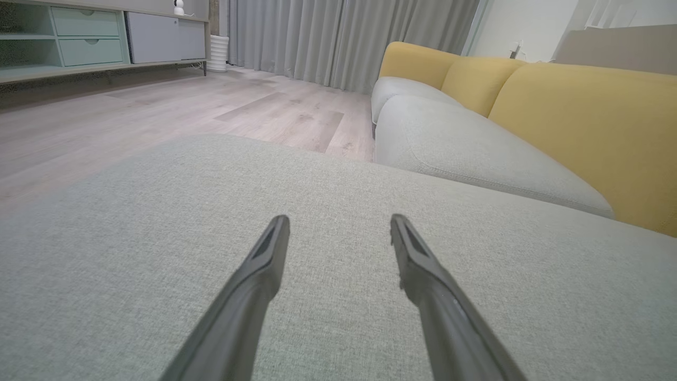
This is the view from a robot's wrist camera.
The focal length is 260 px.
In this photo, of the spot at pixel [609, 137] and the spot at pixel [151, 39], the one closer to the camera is the spot at pixel [609, 137].
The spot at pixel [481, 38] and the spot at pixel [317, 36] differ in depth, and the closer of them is the spot at pixel [481, 38].
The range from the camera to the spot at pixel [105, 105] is one hundred forty-two centimetres.
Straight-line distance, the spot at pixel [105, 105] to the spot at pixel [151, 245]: one hundred eighty centimetres.
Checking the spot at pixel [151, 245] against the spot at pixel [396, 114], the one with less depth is the spot at pixel [151, 245].
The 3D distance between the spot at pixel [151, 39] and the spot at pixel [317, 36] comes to two hundred three centimetres.
